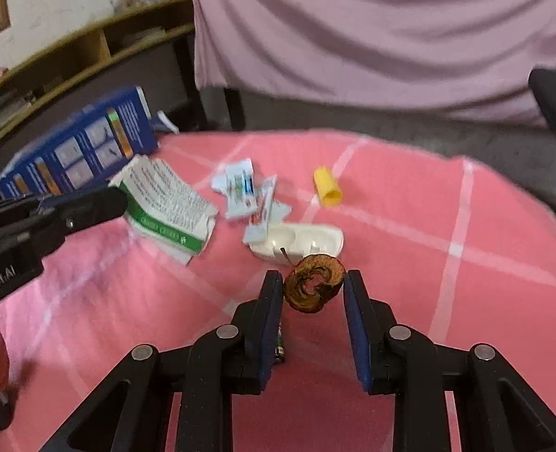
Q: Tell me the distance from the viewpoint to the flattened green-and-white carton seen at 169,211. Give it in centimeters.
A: 17.3 cm.
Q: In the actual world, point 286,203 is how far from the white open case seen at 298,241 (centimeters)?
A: Around 4.5 cm, point to point.
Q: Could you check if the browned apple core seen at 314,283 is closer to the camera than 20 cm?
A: Yes
